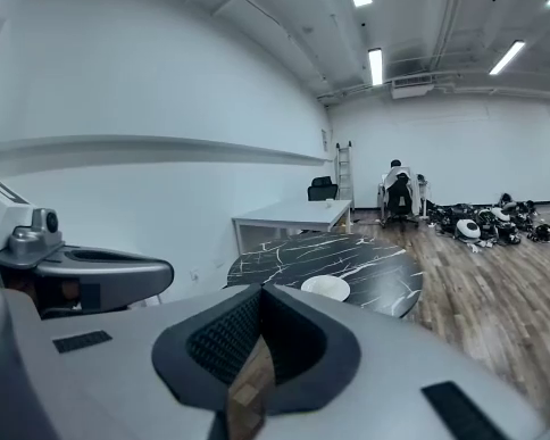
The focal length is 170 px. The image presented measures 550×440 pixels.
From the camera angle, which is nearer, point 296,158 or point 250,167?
point 250,167

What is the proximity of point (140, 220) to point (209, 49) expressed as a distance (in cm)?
171.9

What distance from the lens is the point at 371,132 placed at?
3.852 metres

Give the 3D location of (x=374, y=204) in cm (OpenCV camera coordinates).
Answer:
(261.4, -36.7, 419.1)

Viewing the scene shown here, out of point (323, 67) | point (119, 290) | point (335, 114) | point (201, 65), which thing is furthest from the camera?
point (335, 114)

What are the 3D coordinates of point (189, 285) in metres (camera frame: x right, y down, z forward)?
(-0.720, 0.579, 1.346)

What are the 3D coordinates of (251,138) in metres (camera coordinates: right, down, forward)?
(-0.256, -0.910, 1.766)

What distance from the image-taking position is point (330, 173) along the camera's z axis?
14.176 ft

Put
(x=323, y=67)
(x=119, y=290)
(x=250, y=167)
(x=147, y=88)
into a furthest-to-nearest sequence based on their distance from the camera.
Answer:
(x=323, y=67) > (x=250, y=167) > (x=147, y=88) > (x=119, y=290)

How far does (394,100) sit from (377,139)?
1153 mm

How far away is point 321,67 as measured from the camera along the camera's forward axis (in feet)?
8.434

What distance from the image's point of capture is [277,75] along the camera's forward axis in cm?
217.4

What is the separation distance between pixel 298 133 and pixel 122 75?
2.578 m

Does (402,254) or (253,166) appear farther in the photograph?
(253,166)

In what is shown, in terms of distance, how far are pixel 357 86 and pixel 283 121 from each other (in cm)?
264.2

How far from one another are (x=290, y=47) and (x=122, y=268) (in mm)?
3292

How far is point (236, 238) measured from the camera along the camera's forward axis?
179.0 cm

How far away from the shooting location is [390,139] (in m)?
3.627

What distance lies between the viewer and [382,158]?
3.848 m

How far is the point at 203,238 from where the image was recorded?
1.452 meters

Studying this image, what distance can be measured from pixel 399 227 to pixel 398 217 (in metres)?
0.260

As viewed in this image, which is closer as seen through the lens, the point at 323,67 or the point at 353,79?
the point at 323,67

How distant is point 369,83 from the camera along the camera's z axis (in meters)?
3.030
